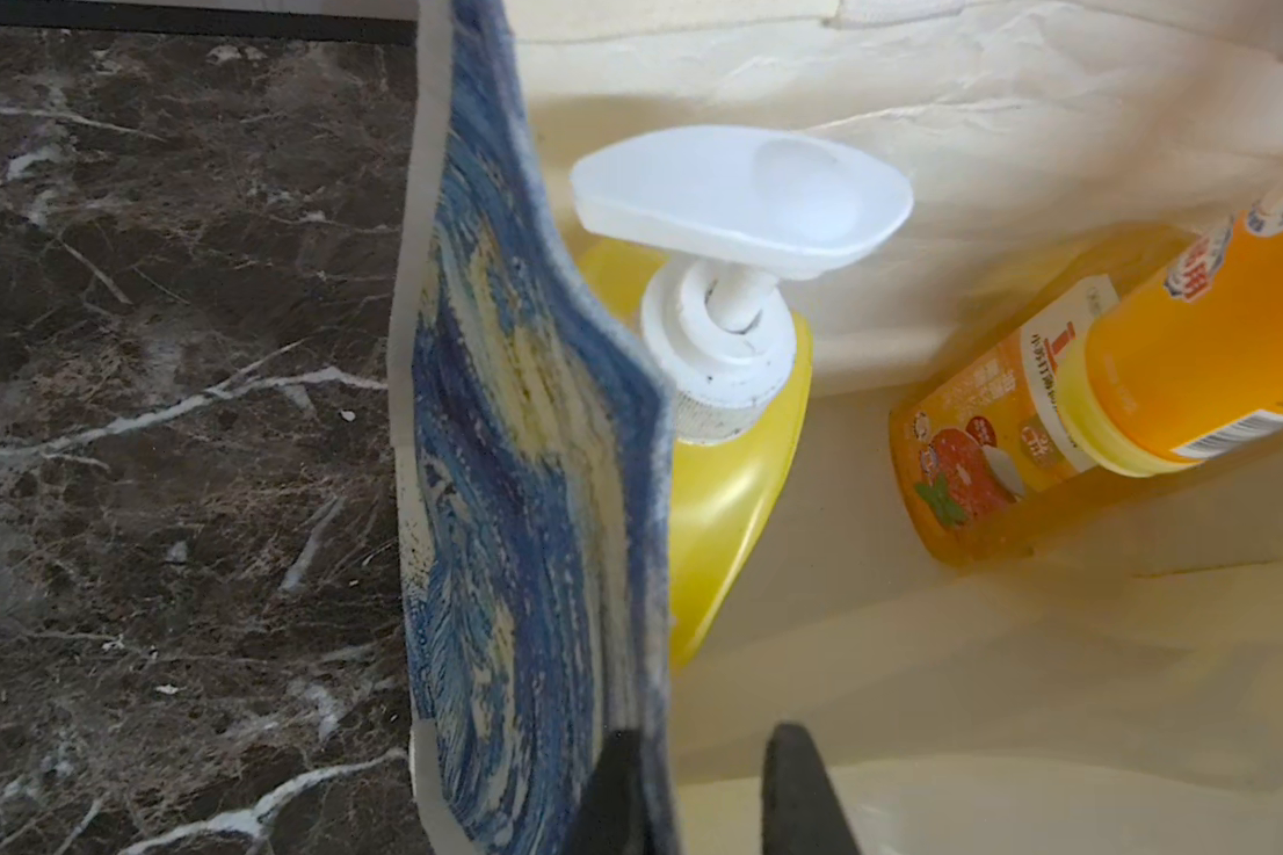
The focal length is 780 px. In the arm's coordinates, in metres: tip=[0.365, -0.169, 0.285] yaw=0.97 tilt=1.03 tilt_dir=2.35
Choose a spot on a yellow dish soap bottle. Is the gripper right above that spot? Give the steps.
Yellow dish soap bottle: at (725, 211)
Where the gripper would land: (505, 803)
Offset right in the image ≈ -0.001 m
Offset up in the image ≈ 0.068 m
Image right, in the arm's axes = (cos(yaw), sin(yaw)) = (cos(0.97), sin(0.97)) = (0.565, 0.825)
Image up, in the arm's axes = (-sin(yaw), cos(yaw)) = (-0.825, 0.565)
Move = offset right × image right + offset up × image up = -0.001 × (0.565, 0.825) + 0.068 × (-0.825, 0.565) = (-0.057, 0.038) m
Target = tip + move = (0.365, -0.169) + (-0.057, 0.038) = (0.308, -0.131) m
Length of the move = √((-0.057)² + 0.038²) = 0.069 m
Lined up (within 0.02 m)? 0.069 ≥ 0.02, so no
